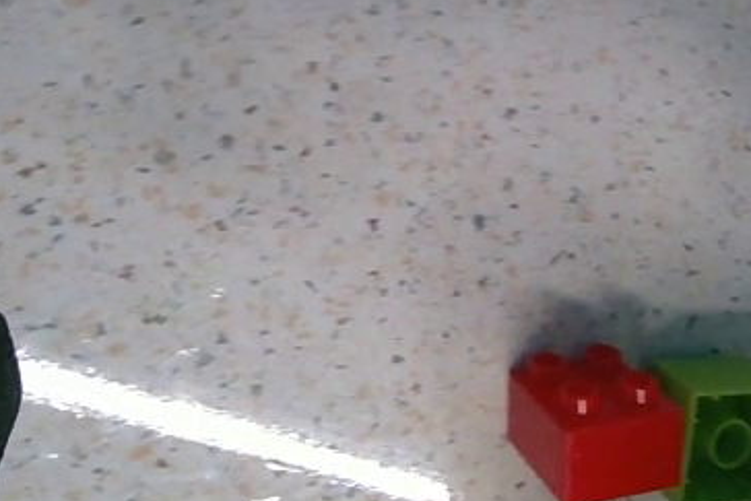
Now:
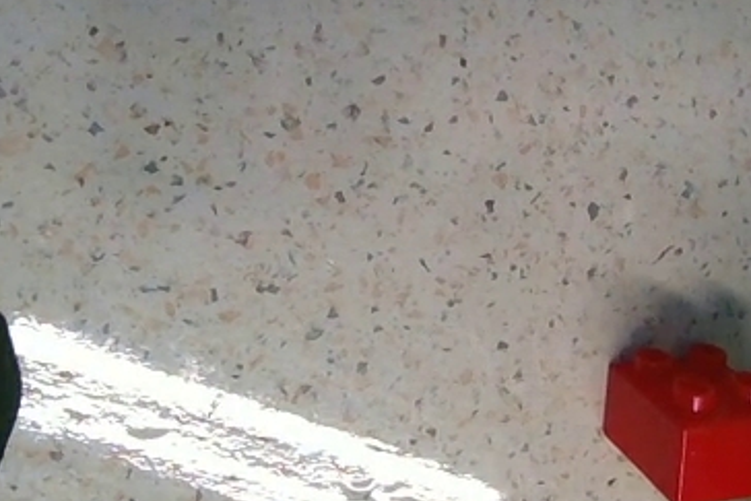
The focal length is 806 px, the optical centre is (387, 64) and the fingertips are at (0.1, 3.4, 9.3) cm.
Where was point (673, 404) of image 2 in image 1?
[560, 408]
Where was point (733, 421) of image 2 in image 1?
[620, 421]
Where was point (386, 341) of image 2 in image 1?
[279, 362]
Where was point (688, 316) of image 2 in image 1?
[585, 318]
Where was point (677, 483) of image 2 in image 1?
[565, 485]
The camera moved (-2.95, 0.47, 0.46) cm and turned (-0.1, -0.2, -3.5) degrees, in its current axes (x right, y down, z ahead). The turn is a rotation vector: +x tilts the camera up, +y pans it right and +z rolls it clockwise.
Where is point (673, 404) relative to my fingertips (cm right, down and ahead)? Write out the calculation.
In image 1: (560, 408)
Lens distortion: small
Without the rotation = (560, 408) rotated by (0.1, 0.2, 3.5) degrees = (542, 417)
Shift in x = 542 − 673 = -131 px
Pixels from centre = 542 − 387 = 155 px
Depth = (focal length × move right − pixels from centre × move ahead) ÷ shift = (806 × (-2.95) − 155 × 0.46) ÷ (-131) = (-2377.7 − 71.3) ÷ (-131) = -2449 ÷ (-131) = 18.7 cm
Right of the camera = (x − centre x) × depth ÷ focal length = (673 − 387) × 18.7 ÷ 806 = 6.6 cm
Down from the camera = (y − centre y) × depth ÷ focal length = (404 − 64) × 18.7 ÷ 806 = 7.9 cm
From the fingertips = (right, down, depth) − fingertips = (6.6, 7.9, 18.7) − (0.1, 3.4, 9.3) = (6.5, 4.5, 9.4) cm
Would the fingertips close on that exact spot? no
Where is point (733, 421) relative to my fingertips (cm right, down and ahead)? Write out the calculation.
In image 1: (620, 421)
Lens distortion: small
Without the rotation = (620, 421) rotated by (0.1, 0.2, 3.5) degrees = (601, 433)
Shift in x = 601 − 733 = -132 px
Pixels from centre = 601 − 387 = 214 px
Depth = (focal length × move right − pixels from centre × move ahead) ÷ shift = (806 × (-2.95) − 214 × 0.46) ÷ (-132) = (-2377.7 − 98.44) ÷ (-132) = -2476.14 ÷ (-132) = 18.8 cm
Right of the camera = (x − centre x) × depth ÷ focal length = (733 − 387) × 18.8 ÷ 806 = 8.1 cm
Down from the camera = (y − centre y) × depth ÷ focal length = (421 − 64) × 18.8 ÷ 806 = 8.3 cm
From the fingertips = (right, down, depth) − fingertips = (8.1, 8.3, 18.8) − (0.1, 3.4, 9.3) = (8.0, 4.9, 9.5) cm
Would the fingertips close on that exact spot? no
